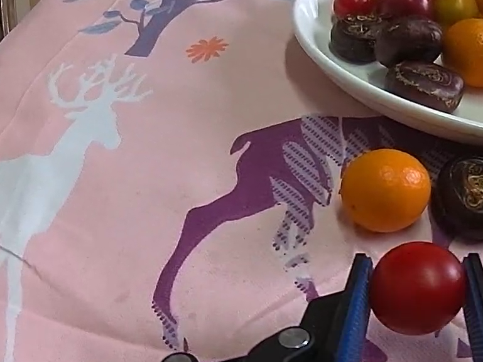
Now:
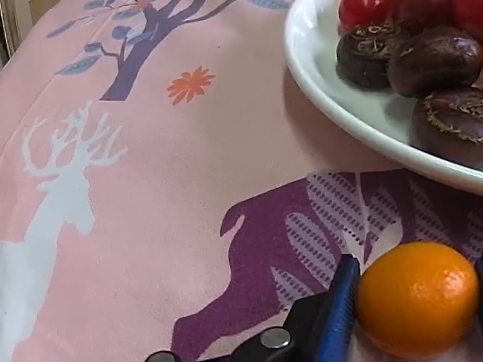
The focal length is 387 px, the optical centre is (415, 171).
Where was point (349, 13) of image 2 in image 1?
[342, 6]
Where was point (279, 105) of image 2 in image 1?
[281, 68]
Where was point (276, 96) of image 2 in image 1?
[278, 62]
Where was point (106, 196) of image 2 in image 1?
[132, 123]
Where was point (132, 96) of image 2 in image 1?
[153, 54]
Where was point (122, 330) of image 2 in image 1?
[140, 218]
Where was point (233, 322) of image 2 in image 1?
[238, 211]
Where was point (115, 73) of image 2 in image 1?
[136, 36]
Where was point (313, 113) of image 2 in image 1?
[308, 76]
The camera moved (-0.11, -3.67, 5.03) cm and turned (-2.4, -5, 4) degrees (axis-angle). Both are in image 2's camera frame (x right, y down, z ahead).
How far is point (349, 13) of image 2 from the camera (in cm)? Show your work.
Same point in image 1: (342, 6)
Lens distortion: too large to triangulate
Depth ≈ 20.5 cm
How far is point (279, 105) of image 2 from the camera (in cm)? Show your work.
Same point in image 1: (281, 68)
Lens distortion: too large to triangulate
Depth ≈ 18.9 cm
